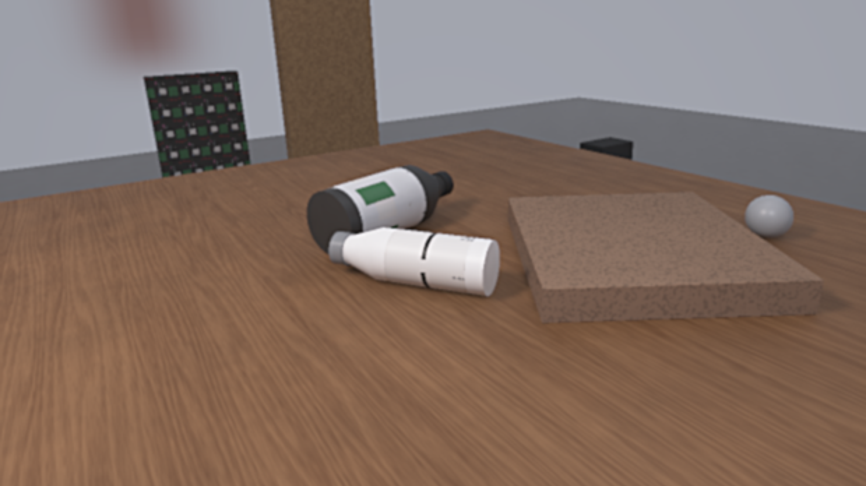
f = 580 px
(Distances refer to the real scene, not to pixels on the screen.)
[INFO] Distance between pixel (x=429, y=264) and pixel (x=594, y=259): 13.5 cm
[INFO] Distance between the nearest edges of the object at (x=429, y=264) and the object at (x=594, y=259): 2.5 cm
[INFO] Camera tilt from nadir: 69 degrees
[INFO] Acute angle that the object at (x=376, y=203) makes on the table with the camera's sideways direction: 50 degrees
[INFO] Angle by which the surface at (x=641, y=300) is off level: 90 degrees
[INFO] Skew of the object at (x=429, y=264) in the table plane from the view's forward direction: 66 degrees
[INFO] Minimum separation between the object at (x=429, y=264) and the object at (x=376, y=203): 0.5 cm
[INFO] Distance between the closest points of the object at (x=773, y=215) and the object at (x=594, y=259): 2.7 cm
